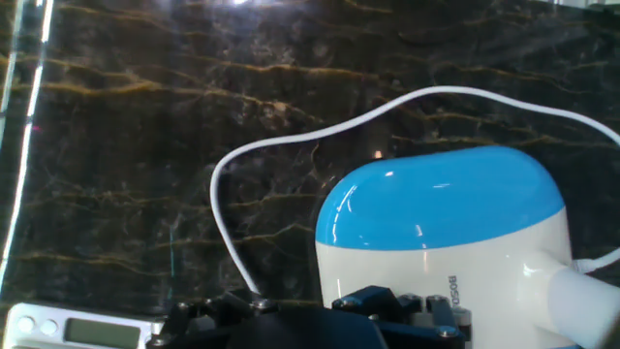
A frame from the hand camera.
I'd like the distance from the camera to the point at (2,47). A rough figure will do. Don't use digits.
Ten inches
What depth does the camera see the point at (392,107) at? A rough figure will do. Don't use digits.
Eleven inches
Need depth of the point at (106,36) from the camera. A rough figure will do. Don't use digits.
Ten inches
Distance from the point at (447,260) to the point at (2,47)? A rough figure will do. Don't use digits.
Eleven inches
